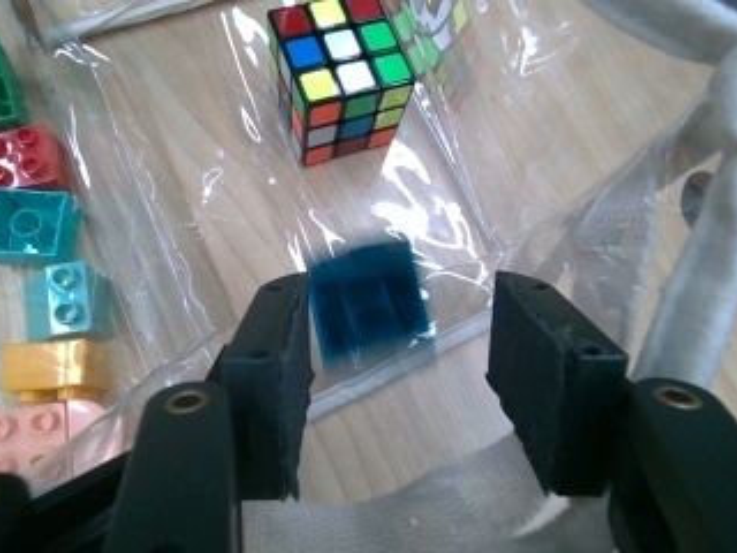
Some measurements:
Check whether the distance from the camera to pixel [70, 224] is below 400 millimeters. Yes
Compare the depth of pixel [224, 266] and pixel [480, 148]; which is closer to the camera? Pixel [224, 266]
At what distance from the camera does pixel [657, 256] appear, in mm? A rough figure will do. 302 millimeters
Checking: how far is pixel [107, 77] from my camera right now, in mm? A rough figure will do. 271 millimeters
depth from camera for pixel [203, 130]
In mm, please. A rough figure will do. 272 millimeters
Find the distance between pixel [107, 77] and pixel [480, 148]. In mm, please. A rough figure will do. 214 millimeters
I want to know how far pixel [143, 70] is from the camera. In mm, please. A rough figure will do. 276 millimeters
